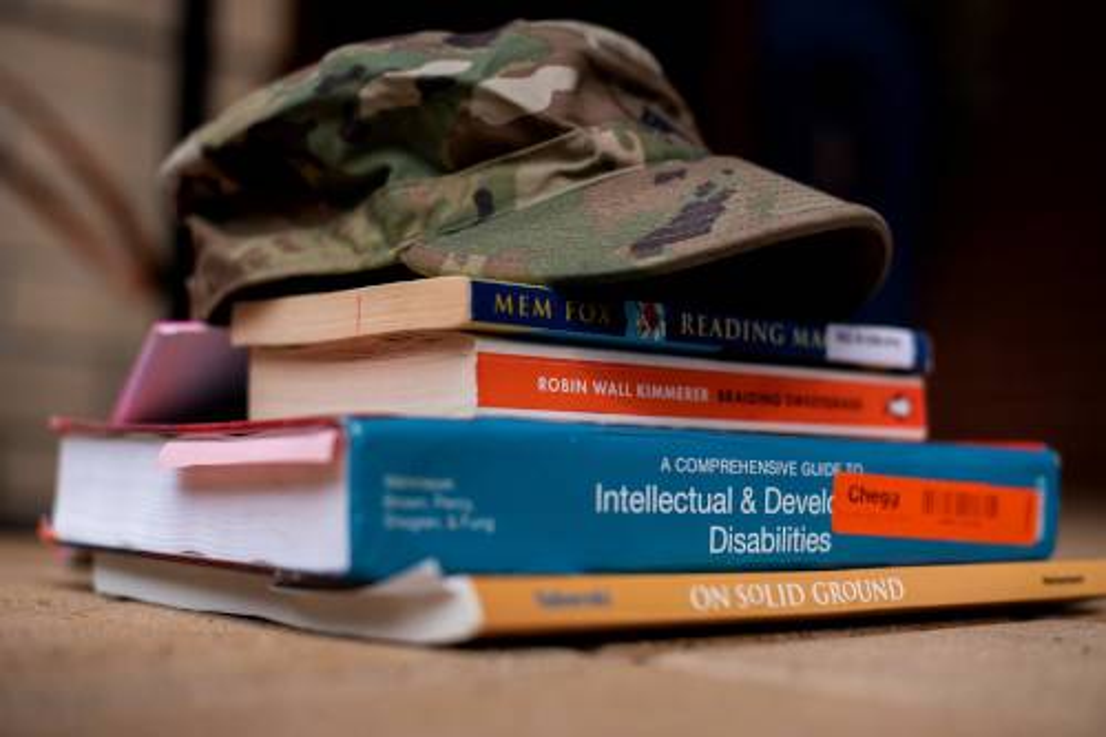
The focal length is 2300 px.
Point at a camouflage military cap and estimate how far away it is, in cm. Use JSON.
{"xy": [503, 182], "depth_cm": 84.2}
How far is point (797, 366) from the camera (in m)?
0.87
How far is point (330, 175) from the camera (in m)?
0.88
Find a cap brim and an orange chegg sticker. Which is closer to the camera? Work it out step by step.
Cap brim: at (684, 242), depth ≈ 77.8 cm
Orange chegg sticker: at (934, 510), depth ≈ 86.8 cm
Depths: 77.8 < 86.8
Answer: cap brim
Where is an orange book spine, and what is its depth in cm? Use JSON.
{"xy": [702, 395], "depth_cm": 83.3}
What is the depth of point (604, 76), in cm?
87.9
